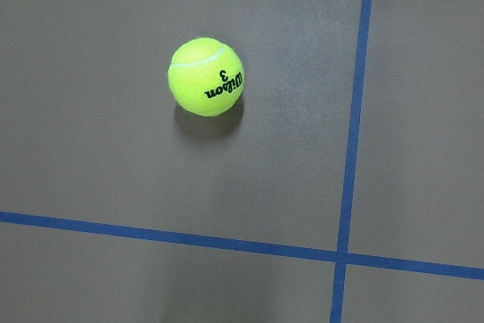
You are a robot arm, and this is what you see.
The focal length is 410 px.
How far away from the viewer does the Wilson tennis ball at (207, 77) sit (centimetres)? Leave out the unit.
35.2
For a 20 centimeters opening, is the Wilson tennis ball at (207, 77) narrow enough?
yes
